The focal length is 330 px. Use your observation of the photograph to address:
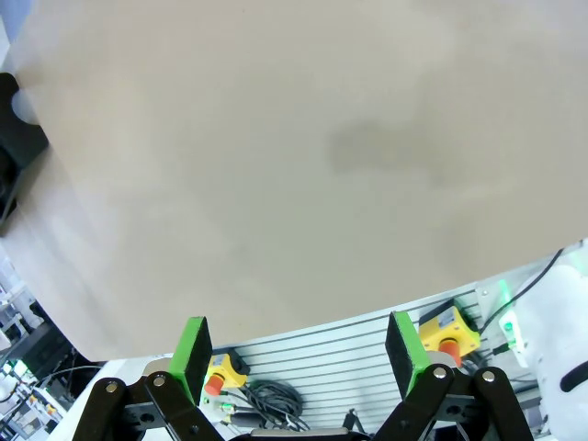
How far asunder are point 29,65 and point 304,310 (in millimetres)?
527

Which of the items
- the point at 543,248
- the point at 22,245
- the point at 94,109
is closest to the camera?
the point at 543,248

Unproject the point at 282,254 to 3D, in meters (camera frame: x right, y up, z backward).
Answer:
(-0.013, -0.029, -0.362)

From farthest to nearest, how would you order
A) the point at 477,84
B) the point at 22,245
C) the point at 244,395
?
the point at 244,395 → the point at 22,245 → the point at 477,84

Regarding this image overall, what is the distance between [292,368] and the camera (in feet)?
2.214

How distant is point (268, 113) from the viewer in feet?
0.954

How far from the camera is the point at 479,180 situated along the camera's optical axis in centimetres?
26.4

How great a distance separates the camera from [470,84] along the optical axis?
229mm

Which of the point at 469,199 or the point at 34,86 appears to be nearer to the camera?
the point at 469,199

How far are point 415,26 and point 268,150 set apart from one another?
0.569ft

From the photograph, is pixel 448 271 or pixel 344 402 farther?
pixel 344 402

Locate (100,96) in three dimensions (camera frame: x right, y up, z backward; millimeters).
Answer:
(-230, 155, -329)

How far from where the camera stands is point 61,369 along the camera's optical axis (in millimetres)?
2532

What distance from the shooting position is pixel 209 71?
0.935 ft

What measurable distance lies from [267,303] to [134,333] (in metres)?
0.316

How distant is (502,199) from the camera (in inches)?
10.44

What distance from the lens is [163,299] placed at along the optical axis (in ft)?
1.526

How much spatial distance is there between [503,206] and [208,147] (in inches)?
11.57

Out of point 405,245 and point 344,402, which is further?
point 344,402

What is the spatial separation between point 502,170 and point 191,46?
30.9 cm

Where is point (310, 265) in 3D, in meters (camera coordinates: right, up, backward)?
(0.017, -0.041, -0.359)

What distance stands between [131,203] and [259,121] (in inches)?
8.30

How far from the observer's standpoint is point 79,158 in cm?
38.5
